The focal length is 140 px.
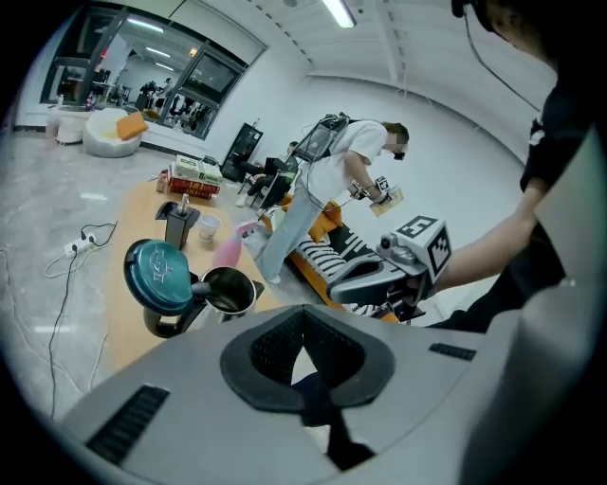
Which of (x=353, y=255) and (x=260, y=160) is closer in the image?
(x=353, y=255)

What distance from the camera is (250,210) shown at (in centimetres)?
200.8

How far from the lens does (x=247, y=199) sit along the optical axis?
6.715 ft

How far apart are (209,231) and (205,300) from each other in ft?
1.270

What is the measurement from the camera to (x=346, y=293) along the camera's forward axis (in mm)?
172

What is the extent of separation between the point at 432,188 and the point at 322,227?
131.6cm

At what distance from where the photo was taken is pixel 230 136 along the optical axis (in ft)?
7.382

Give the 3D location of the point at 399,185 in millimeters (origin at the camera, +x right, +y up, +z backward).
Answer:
(1128, 614, -1407)

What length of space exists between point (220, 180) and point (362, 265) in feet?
2.670

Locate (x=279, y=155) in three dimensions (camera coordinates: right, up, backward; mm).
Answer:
(-407, 1501, -2375)

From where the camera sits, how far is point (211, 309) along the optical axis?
17.8cm

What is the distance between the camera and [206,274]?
0.212 m

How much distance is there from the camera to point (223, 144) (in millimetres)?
2283

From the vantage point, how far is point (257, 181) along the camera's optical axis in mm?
1850

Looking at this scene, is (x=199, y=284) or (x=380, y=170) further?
(x=380, y=170)

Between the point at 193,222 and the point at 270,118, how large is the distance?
113.78 inches

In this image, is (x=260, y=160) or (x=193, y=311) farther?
(x=260, y=160)

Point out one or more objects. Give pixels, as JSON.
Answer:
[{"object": "ceiling strip lights", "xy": [335, 10]}]
